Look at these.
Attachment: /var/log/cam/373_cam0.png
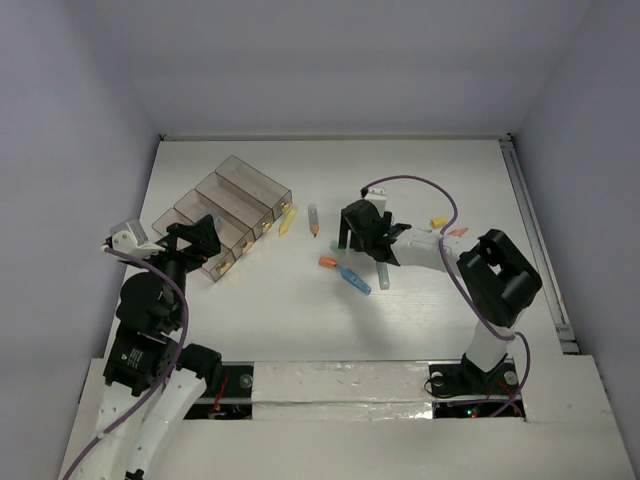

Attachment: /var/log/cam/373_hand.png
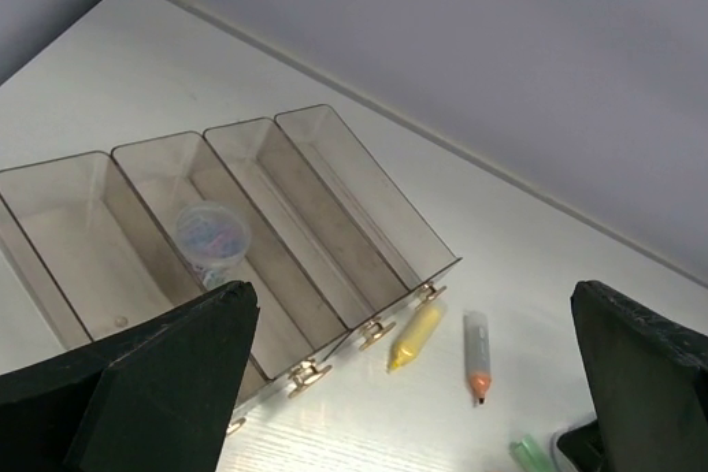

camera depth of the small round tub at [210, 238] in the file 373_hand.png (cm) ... 42.4
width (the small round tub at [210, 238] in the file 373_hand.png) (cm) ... 5.7
